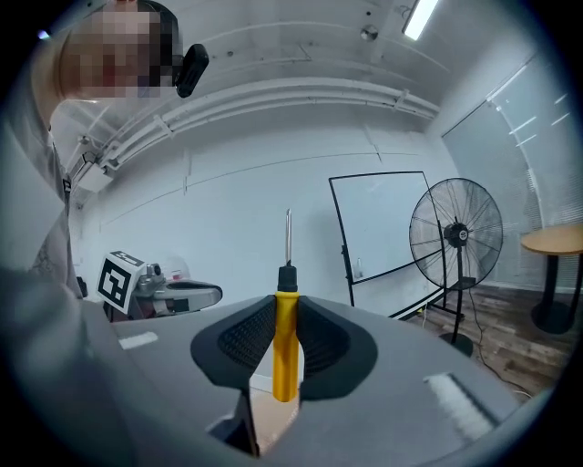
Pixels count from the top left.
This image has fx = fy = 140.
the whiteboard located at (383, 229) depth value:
1.0 meters
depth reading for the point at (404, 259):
1.0 meters
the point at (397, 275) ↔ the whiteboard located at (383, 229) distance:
0.7 meters
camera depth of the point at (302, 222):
1.4 meters
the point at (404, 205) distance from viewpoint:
1.1 meters
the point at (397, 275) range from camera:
1.2 meters
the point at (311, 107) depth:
1.6 meters
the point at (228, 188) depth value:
1.4 meters
